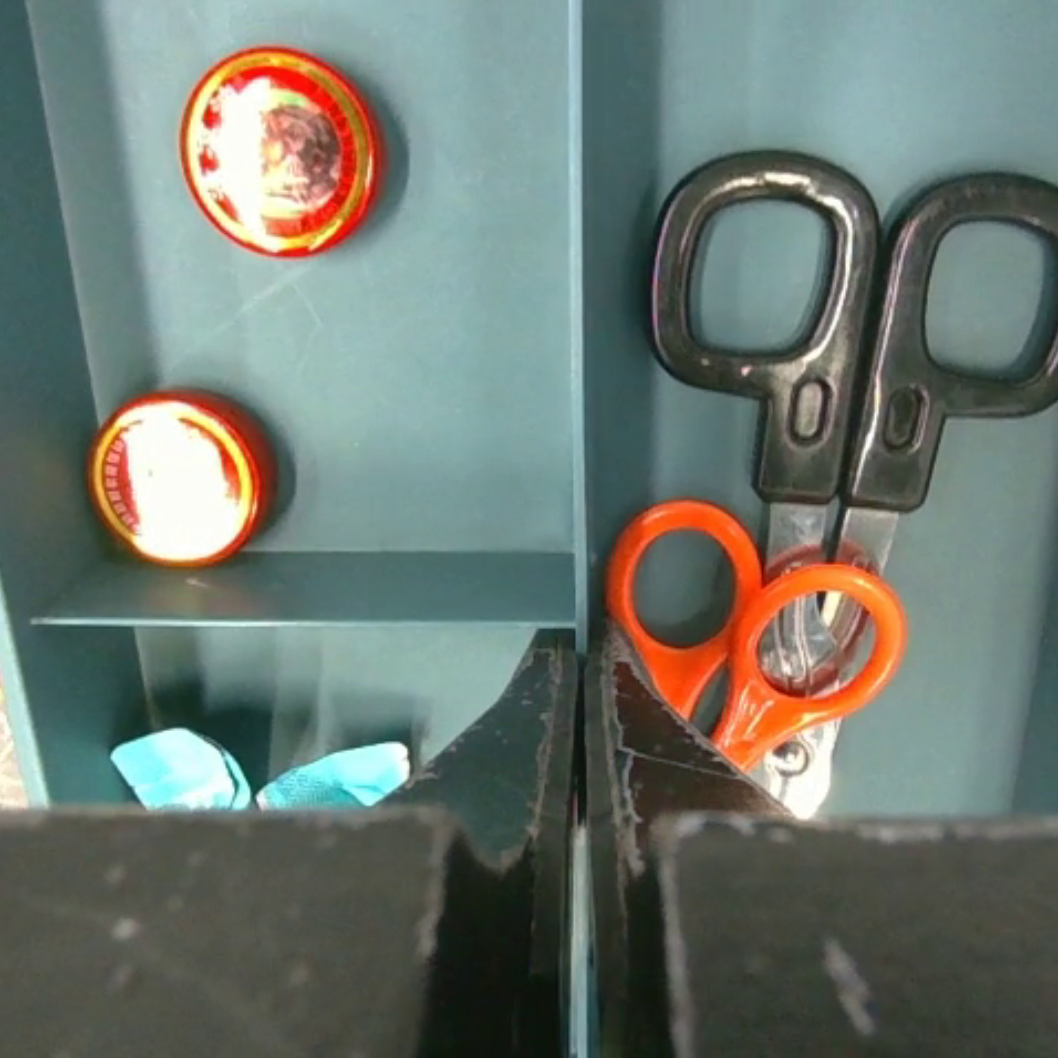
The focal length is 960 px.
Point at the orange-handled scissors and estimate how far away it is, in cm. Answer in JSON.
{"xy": [764, 716], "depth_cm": 15.2}
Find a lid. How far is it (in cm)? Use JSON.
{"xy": [282, 144], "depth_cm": 12.1}
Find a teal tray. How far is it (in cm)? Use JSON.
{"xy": [476, 410], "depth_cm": 14.1}
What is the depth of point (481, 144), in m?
0.128
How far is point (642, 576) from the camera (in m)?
0.147
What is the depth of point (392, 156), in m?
0.128
